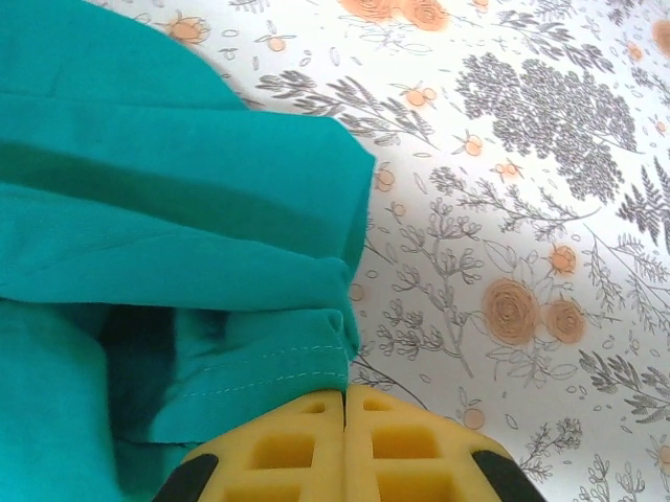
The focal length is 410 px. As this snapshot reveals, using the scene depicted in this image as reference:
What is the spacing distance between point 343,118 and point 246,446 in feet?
0.66

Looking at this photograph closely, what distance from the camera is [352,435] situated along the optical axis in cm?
6.9

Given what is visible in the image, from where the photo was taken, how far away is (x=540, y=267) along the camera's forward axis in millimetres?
254

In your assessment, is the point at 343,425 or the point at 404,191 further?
the point at 404,191

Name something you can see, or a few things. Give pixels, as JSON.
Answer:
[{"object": "t-shirt", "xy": [251, 382]}]

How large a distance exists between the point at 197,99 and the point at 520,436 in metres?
0.24

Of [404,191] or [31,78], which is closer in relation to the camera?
[31,78]

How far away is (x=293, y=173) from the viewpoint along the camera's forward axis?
0.17 metres

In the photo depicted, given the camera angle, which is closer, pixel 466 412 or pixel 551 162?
pixel 466 412

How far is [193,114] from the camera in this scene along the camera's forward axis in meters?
0.17

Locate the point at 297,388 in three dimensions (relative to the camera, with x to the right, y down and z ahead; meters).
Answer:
(-0.009, 0.032, 0.095)

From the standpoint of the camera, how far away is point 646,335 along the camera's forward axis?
26.7 cm

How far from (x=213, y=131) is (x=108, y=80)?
0.177 ft

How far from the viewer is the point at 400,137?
0.24 meters

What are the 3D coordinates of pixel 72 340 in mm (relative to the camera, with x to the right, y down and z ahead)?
(-73, 25, 111)

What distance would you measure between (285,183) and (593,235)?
220 millimetres

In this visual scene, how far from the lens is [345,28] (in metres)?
0.25

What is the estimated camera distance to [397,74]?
0.832 feet
